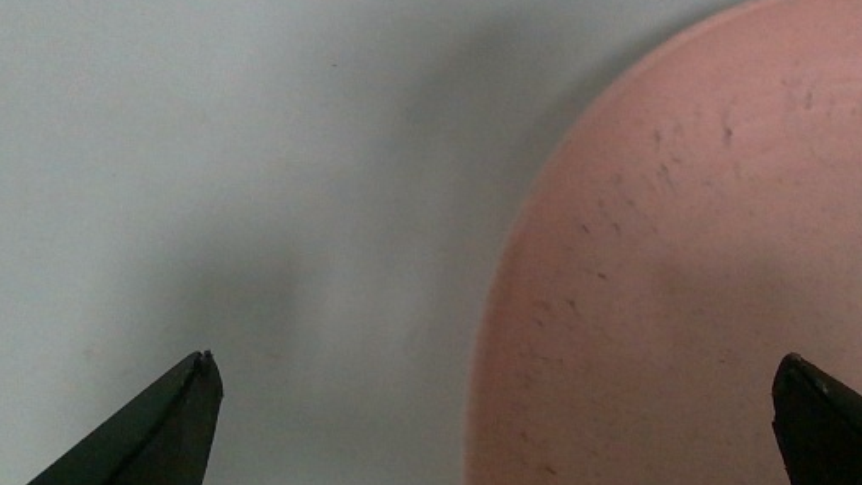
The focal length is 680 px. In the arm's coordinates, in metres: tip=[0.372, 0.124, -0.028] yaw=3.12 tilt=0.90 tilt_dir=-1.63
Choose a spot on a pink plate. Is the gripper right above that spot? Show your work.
Pink plate: at (752, 205)
Going straight down, the gripper lands at: (454, 388)
Offset right in the picture ~ 0.078 m
Offset up in the picture ~ 0.050 m
Picture right, in the arm's axes = (cos(yaw), sin(yaw)) = (cos(3.12), sin(3.12)) = (-1.000, 0.022)
Picture up, in the arm's axes = (-sin(yaw), cos(yaw)) = (-0.022, -1.000)
Move = offset right * picture right + offset up * picture up = 0.078 * (-1.000, 0.022) + 0.050 * (-0.022, -1.000) = (-0.079, -0.048) m
New position = tip + move = (0.372, 0.124) + (-0.079, -0.048) = (0.293, 0.076) m
Length of the move = sqrt((-0.079)**2 + (-0.048)**2) = 0.092 m
Lined up (within 0.02 m)? 0.092 >= 0.02, so no
